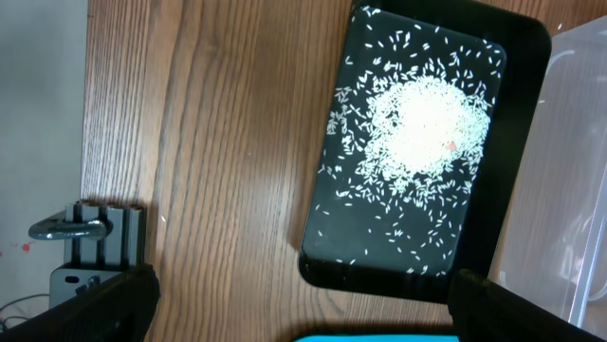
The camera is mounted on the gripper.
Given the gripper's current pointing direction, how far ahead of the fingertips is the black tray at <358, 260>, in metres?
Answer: 0.174m
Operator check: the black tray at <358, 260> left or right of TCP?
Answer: Right
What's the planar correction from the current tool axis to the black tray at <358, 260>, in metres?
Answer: 0.056m right and 0.149m down
